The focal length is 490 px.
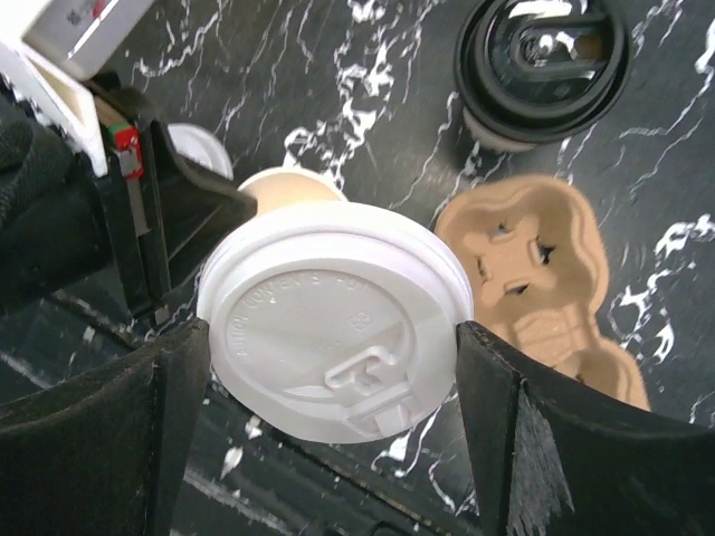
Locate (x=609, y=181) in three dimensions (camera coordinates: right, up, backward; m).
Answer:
(0.184, 0.063, -0.352)

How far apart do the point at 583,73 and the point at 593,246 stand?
11.9 centimetres

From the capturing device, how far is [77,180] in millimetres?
174

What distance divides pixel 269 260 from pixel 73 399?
0.06 m

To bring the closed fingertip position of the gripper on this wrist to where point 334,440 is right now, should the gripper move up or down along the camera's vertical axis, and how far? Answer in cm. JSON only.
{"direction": "down", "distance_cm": 4.1}

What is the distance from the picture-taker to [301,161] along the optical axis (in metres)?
0.38

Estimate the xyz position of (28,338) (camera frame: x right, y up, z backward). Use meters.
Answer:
(-0.293, -0.063, -0.427)

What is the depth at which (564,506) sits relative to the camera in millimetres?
74

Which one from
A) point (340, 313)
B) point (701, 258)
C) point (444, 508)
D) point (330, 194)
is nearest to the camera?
point (340, 313)

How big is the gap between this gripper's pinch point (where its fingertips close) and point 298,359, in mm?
14

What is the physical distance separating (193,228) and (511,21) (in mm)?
189

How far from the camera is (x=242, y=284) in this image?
135 mm

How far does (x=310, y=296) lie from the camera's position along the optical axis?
0.14 meters

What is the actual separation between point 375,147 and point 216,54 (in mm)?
151

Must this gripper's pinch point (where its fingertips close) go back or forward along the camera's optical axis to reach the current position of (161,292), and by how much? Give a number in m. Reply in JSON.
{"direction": "forward", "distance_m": 0.067}

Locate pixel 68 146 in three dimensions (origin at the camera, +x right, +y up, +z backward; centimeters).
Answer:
(-10.1, 4.3, -16.9)

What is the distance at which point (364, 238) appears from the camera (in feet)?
0.44

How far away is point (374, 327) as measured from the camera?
14.5 centimetres

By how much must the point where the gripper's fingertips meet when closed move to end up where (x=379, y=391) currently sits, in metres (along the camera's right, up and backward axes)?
(0.015, -0.021, -0.008)

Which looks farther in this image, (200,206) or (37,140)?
(200,206)

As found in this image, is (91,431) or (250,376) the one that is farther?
(250,376)

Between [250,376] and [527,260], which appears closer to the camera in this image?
[250,376]

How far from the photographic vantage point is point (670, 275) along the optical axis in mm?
349

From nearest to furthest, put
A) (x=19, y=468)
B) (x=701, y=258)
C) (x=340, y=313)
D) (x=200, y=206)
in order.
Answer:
(x=19, y=468) < (x=340, y=313) < (x=200, y=206) < (x=701, y=258)

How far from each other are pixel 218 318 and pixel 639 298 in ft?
1.07

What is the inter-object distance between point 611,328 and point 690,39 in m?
0.21

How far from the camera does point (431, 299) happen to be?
137 mm
